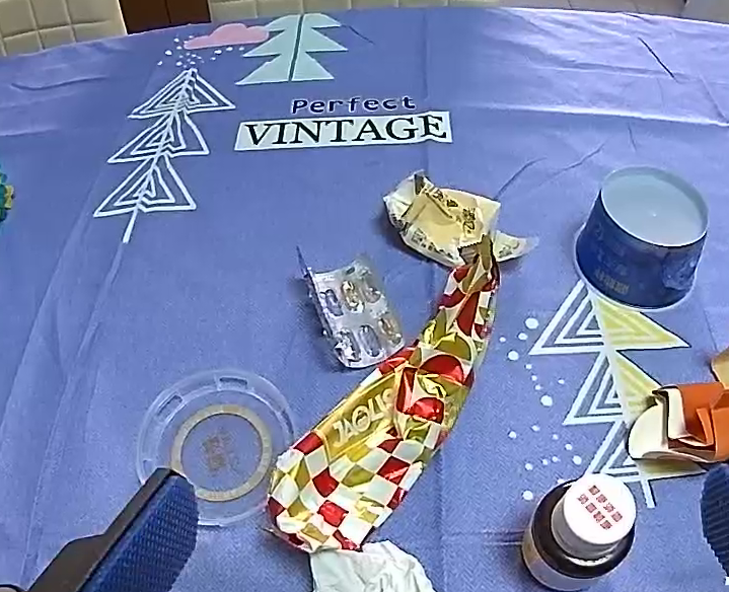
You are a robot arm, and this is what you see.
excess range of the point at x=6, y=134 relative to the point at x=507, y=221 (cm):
12
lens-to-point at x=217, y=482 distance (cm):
31
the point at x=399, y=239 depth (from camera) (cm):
40
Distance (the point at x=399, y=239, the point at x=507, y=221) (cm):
7
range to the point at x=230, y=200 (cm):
44
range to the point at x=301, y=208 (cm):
43
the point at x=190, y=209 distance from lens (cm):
44
